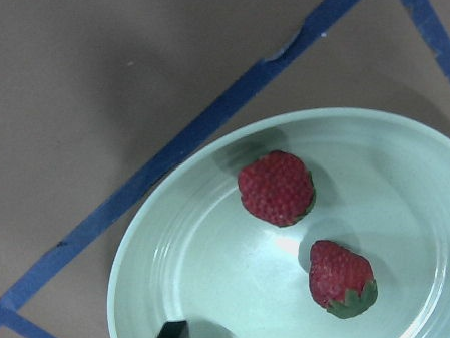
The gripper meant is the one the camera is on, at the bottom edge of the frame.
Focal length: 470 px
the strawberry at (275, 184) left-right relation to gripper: Left.
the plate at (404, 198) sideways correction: 4.3 centimeters to the right.
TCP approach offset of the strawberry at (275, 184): 4.7 centimeters.
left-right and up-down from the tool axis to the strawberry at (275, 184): 1.8 centimeters to the left, then 4.4 centimeters up.
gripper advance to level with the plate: 7.7 centimeters.
